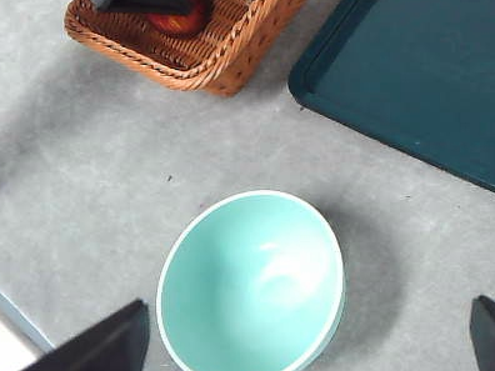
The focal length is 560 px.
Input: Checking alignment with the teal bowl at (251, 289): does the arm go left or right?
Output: left
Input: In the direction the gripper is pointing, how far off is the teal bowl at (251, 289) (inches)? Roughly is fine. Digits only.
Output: 9
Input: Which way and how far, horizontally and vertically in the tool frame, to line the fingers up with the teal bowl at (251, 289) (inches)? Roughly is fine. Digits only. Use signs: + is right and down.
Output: [-2, 5]
